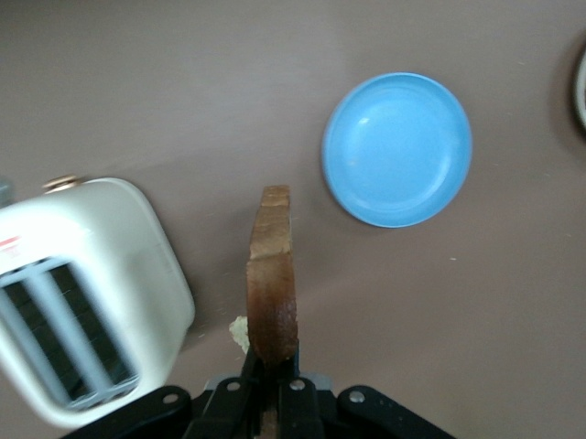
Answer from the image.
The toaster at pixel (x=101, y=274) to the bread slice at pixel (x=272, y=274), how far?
approx. 236 mm
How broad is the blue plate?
approx. 204 mm
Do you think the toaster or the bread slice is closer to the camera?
the bread slice
